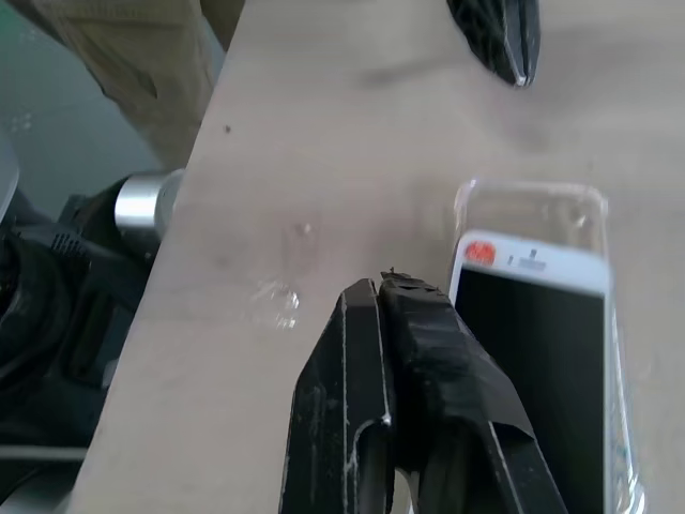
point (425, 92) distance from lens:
21 cm
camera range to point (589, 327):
14 cm
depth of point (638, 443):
14 cm
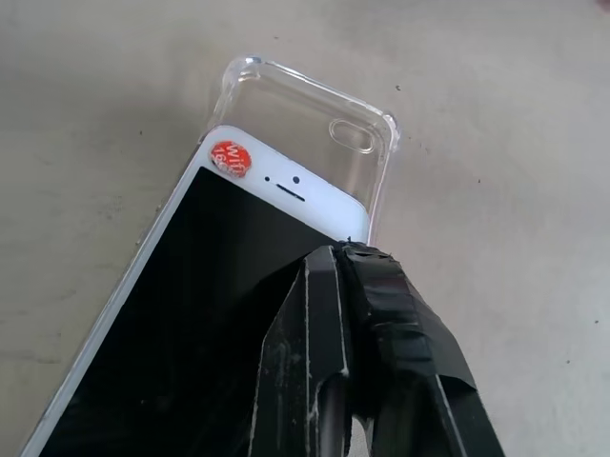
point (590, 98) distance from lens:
17 cm
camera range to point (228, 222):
10 cm
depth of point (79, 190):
10 cm
